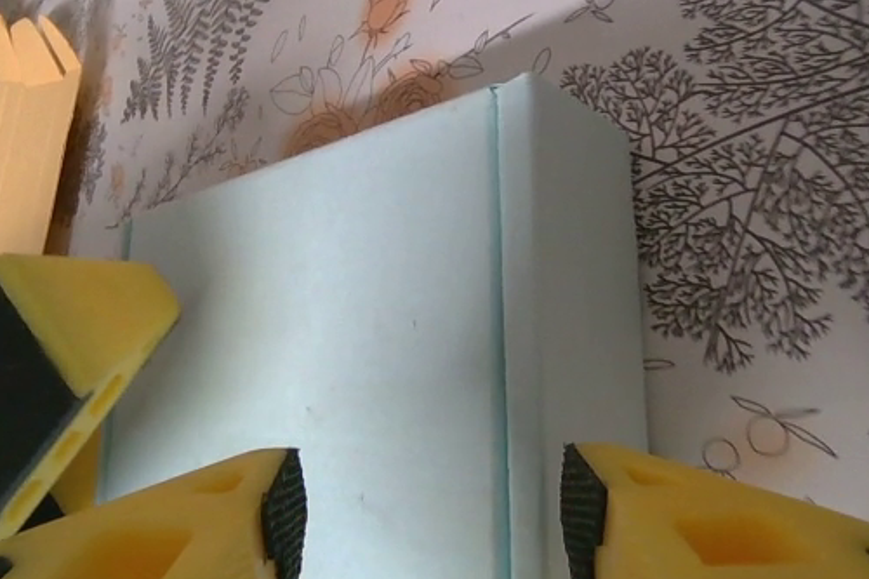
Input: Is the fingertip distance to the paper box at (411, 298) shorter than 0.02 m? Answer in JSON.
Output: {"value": false}
